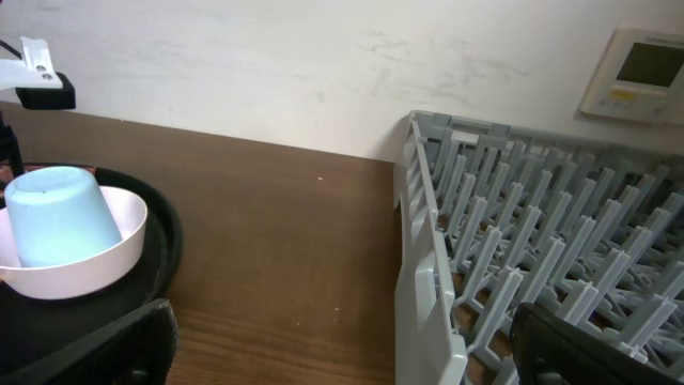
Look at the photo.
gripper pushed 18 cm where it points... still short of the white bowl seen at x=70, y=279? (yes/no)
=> no
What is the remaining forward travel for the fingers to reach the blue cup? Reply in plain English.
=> About 15.0 cm.
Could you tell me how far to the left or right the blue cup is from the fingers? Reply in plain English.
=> It comes to 20.7 cm left.
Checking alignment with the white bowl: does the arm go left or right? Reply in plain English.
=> Should be left.
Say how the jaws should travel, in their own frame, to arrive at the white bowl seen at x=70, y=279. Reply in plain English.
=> It's 20.6 cm left, 9.9 cm down and 13.7 cm forward.
